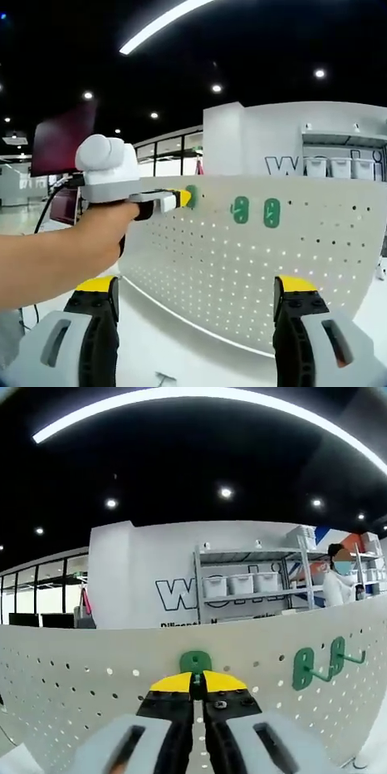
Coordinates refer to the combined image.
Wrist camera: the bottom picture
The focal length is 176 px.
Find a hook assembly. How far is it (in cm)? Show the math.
Location: (195, 662)
Opposite edges: (179, 661), (211, 661)
Apparent span = 211 - 179 = 32 px
True span ~ 2.5 cm
Distance = focal length * true span / apparent span = 176 * 2.5 / 32 = 13.8 cm
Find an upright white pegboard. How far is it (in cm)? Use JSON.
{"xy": [73, 670], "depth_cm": 13.1}
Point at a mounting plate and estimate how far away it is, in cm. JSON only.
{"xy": [90, 675], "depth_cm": 13.1}
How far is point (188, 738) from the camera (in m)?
0.06
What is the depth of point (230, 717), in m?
0.06
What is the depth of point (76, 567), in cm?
306.7
